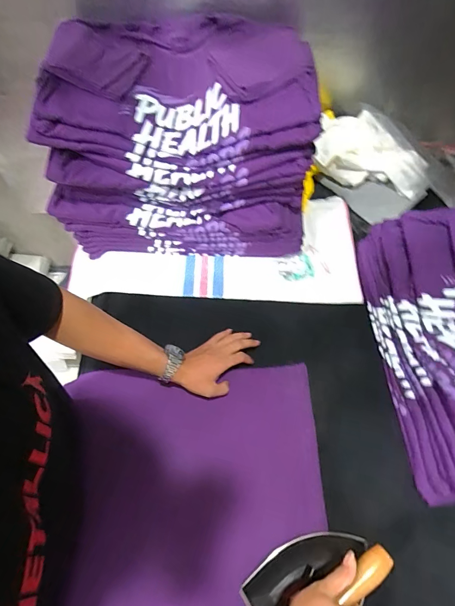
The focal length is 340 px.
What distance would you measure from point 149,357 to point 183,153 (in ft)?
1.26

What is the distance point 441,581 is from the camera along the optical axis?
1.724 ft

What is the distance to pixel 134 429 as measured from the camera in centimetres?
61.0

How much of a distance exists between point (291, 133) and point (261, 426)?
1.721 feet

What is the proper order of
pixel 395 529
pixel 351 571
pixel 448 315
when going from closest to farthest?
1. pixel 351 571
2. pixel 395 529
3. pixel 448 315

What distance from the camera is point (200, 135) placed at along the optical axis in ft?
2.17

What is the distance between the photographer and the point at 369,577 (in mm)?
436

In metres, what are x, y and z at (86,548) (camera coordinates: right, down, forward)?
(-0.211, 0.366, 0.507)

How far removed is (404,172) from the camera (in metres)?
0.84

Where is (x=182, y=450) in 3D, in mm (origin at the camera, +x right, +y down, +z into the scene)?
(-79, 258, 596)

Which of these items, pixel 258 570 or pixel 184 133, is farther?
pixel 184 133

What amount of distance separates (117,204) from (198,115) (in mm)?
243

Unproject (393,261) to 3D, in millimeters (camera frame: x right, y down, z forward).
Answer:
(348, -87, 712)

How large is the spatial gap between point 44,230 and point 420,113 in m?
1.35

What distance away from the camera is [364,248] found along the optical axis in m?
0.81

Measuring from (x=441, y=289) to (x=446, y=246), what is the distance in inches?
3.43

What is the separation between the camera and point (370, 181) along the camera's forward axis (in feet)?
2.79

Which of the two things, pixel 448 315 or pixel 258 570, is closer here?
pixel 258 570

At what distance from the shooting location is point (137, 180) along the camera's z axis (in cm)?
65.4

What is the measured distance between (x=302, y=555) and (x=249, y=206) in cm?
63.6

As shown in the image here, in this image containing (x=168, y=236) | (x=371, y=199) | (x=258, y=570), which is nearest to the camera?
(x=258, y=570)

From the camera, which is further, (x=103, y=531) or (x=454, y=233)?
(x=454, y=233)

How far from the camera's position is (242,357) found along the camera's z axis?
25.63 inches
